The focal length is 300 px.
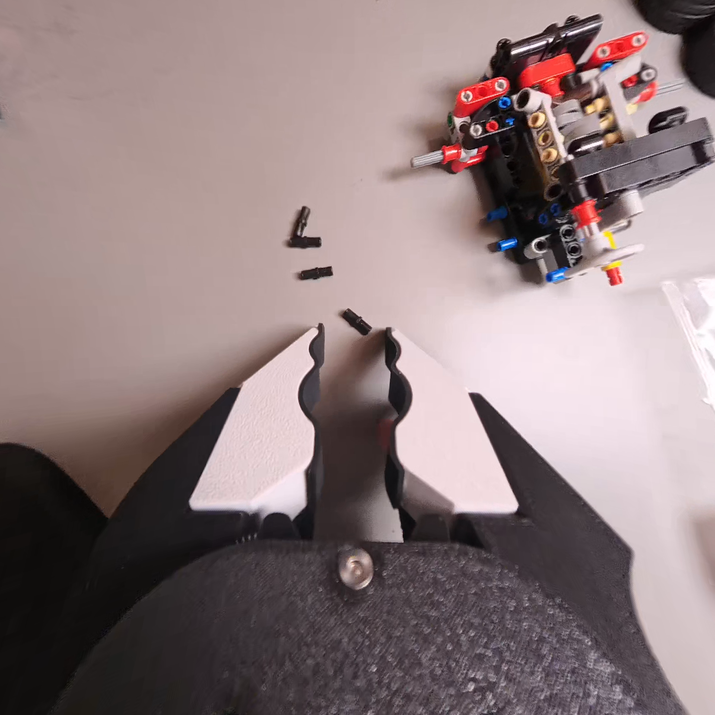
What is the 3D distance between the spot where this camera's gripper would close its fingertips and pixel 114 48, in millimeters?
210

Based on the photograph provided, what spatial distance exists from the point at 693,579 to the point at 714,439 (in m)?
0.068

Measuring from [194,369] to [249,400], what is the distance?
0.287 ft

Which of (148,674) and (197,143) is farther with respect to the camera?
(197,143)

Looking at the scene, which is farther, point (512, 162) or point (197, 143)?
point (197, 143)

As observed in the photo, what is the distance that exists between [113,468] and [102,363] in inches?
2.18

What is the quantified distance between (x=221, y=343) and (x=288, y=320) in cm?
3.7

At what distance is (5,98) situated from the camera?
16.9 cm

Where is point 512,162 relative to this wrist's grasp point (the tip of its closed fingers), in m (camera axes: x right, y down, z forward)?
(0.074, -0.078, -0.010)

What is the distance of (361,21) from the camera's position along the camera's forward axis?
0.545 ft

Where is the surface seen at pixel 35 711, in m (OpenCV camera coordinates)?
(-0.042, 0.046, 0.039)

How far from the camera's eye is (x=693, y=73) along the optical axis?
0.513 ft

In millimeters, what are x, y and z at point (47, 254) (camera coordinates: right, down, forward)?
(-169, -56, 163)

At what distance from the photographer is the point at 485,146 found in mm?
145

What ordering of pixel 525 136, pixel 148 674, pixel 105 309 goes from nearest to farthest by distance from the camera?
1. pixel 148 674
2. pixel 525 136
3. pixel 105 309

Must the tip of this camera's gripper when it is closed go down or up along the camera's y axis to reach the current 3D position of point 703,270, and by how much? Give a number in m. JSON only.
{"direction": "up", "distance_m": 0.030}

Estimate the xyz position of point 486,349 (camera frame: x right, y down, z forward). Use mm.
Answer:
(66, -4, 154)

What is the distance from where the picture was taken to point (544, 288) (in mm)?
155

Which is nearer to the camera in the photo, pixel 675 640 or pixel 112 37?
pixel 675 640

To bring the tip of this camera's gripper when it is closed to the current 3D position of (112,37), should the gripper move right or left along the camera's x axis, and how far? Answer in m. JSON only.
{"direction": "left", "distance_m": 0.138}

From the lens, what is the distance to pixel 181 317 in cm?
16.0

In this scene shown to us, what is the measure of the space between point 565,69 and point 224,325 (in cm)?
19.8

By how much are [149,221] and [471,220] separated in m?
0.174

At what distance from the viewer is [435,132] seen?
0.162 meters

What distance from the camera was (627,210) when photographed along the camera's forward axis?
0.118 meters

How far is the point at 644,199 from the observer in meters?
0.156

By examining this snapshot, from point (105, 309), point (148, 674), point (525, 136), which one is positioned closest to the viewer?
point (148, 674)
